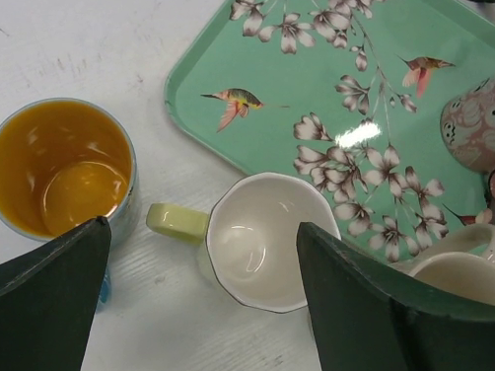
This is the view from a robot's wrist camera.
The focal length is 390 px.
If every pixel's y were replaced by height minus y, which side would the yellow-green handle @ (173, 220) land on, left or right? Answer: left
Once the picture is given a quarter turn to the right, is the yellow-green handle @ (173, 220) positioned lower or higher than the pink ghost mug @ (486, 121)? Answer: higher
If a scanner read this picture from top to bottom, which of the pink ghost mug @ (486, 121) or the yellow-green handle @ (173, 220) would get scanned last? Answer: the yellow-green handle
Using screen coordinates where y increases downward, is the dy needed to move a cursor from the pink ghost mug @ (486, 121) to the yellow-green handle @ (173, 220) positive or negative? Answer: positive
